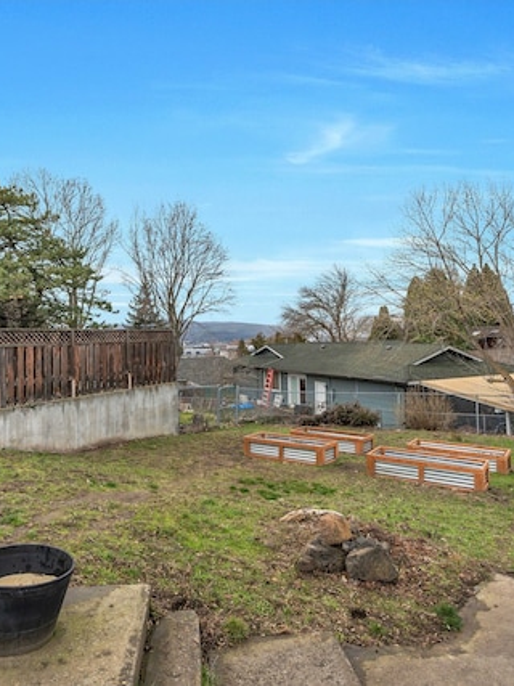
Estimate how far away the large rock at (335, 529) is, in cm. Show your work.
Edges: (317, 529), (351, 529)
Actual span ≈ 27.6 cm
Span in the image = 351 - 317 = 34 px
Focal length ≈ 500 px
Depth = focal length × actual span / span in the image = 500 × 27.6 / 34 = 405.9 cm
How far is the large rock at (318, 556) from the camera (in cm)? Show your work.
Edges: (296, 561), (345, 561)
Actual span ≈ 38.0 cm
Span in the image = 345 - 296 = 49 px
Depth = focal length × actual span / span in the image = 500 × 38.0 / 49 = 387.8 cm
